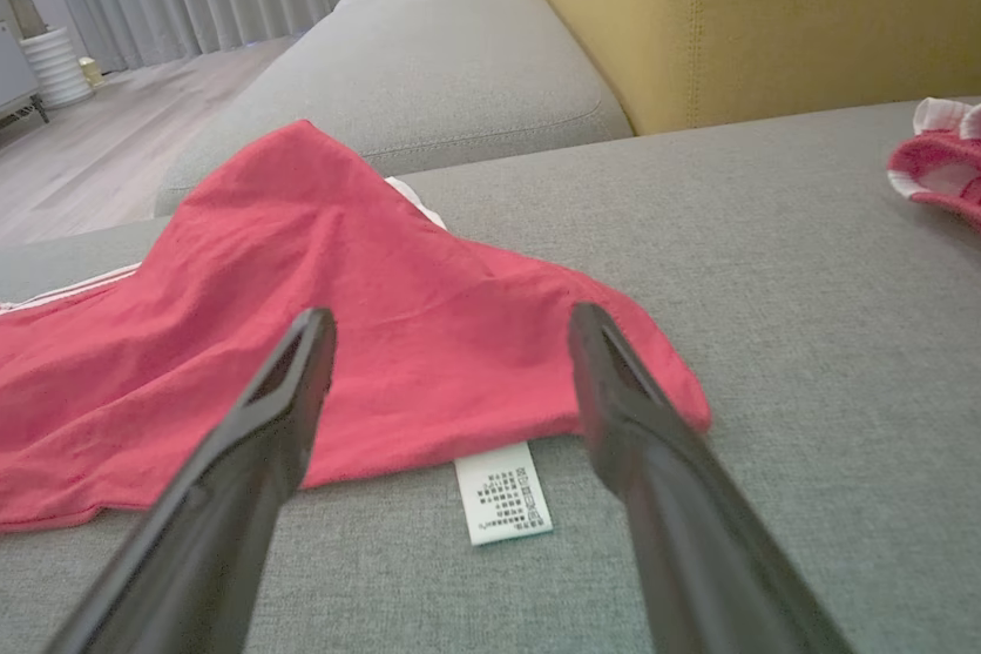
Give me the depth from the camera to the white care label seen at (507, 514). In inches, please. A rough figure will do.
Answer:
Approx. 7 in
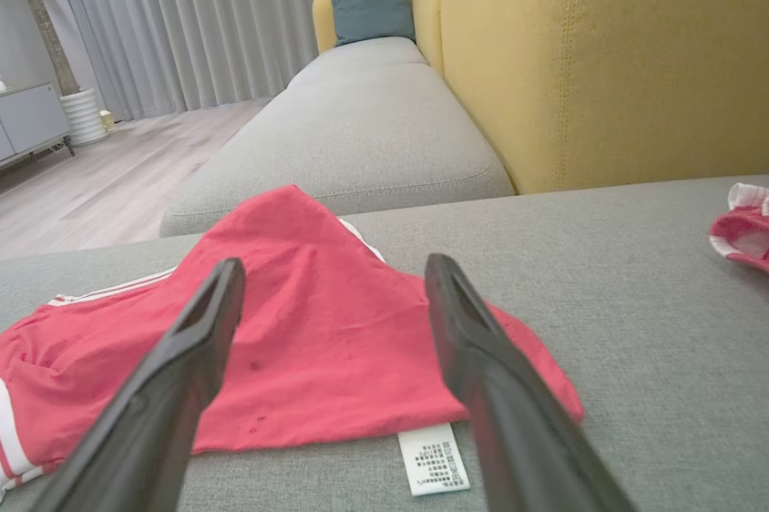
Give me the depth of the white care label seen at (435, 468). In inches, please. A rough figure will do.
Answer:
Approx. 8 in
